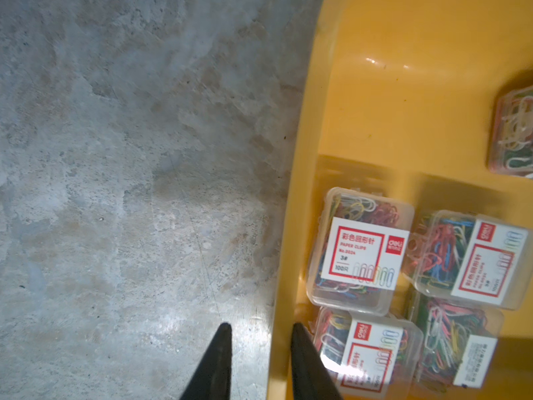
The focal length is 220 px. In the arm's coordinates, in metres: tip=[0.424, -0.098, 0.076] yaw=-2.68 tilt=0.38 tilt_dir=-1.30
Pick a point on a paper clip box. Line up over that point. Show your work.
Paper clip box: at (366, 360)
Going straight down, the gripper lands at: (260, 331)
Error right in the picture ≈ 0.068 m
Error up in the picture ≈ -0.045 m
Picture right, in the arm's axes = (cos(yaw), sin(yaw)) = (cos(-2.68), sin(-2.68)) = (-0.895, -0.445)
Picture up, in the arm's axes = (-sin(yaw), cos(yaw)) = (0.445, -0.895)
Move = error right · picture right + error up · picture up = 0.068 · (-0.895, -0.445) + (-0.045) · (0.445, -0.895) = (-0.081, 0.010) m
Target = tip + move = (0.424, -0.098) + (-0.081, 0.010) = (0.343, -0.088) m
Length of the move = √((-0.081)² + 0.010²) = 0.082 m
Lined up before the move (within 0.02 m)? 0.082 ≥ 0.02, so no
